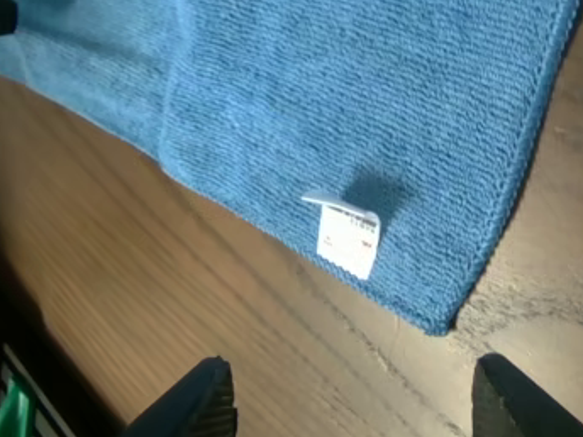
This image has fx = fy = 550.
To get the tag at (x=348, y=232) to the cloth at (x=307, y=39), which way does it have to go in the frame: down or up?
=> up
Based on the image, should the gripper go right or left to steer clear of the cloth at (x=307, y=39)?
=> right
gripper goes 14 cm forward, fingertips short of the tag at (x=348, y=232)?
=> no
